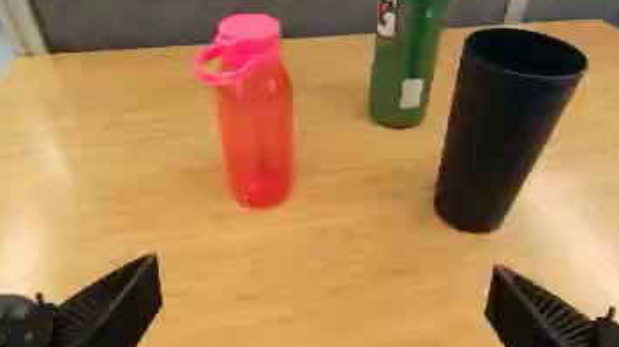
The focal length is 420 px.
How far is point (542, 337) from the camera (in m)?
0.138
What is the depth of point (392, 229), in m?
0.400
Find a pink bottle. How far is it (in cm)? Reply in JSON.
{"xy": [253, 129], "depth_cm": 36.4}
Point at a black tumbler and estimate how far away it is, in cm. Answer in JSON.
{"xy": [499, 132], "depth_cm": 32.0}
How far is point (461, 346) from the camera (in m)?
0.315
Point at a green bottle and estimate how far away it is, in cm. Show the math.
Position in the image: (413, 34)
Opposite edges: (379, 19), (443, 29)
Span in the image = √((443 − 379)² + (29 − 19)²) = 65 px
Physical span ≈ 7.0 cm
Depth = focal length × physical span / span in the image = 420 × 7.0 / 65 = 45.2 cm
